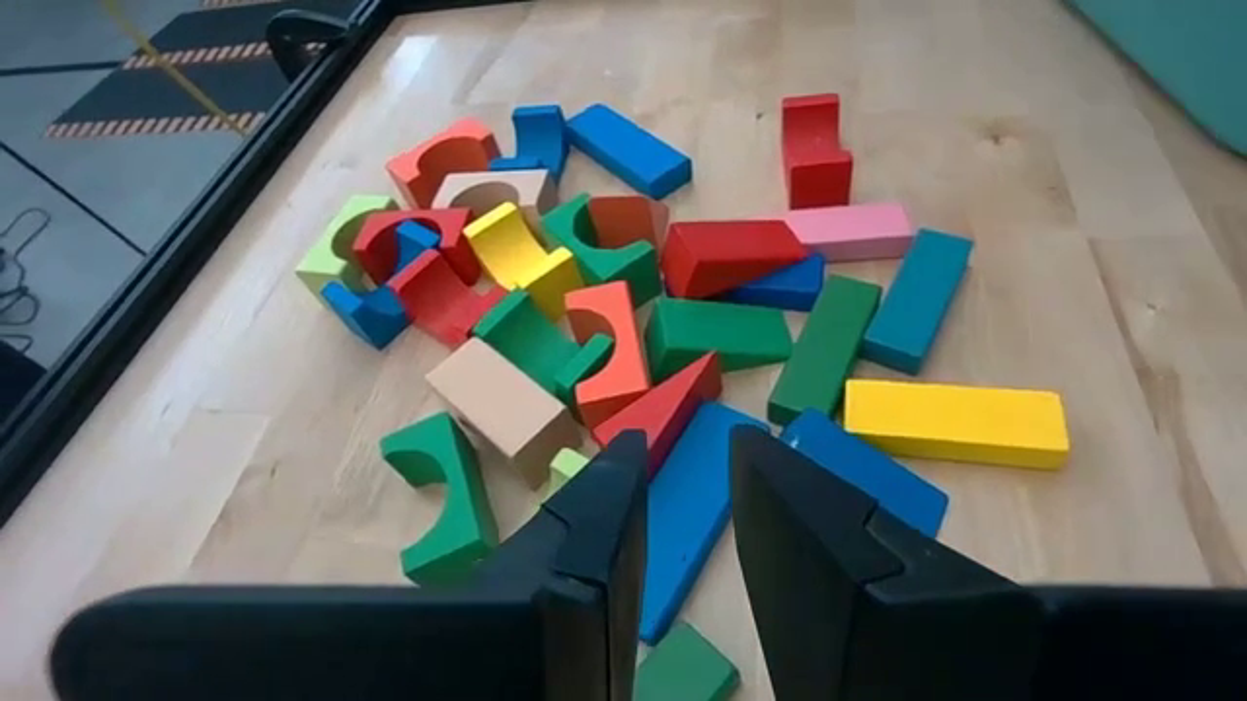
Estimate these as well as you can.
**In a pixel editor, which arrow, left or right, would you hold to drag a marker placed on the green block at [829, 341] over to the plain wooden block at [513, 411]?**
Left

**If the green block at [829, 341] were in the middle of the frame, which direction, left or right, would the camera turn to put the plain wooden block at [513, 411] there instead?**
Left

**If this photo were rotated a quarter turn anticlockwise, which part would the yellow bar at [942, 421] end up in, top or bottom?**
Top

